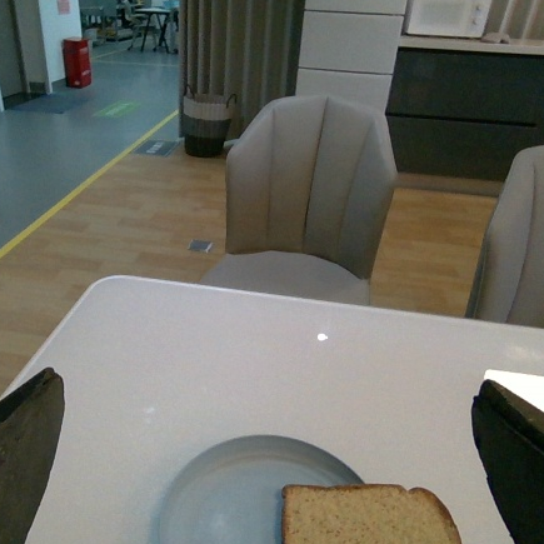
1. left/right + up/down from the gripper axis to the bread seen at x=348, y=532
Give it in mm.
Right 99mm; down 321mm
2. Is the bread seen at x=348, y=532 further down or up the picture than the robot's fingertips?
Down
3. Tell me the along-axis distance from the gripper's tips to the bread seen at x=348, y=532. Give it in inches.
7.2in
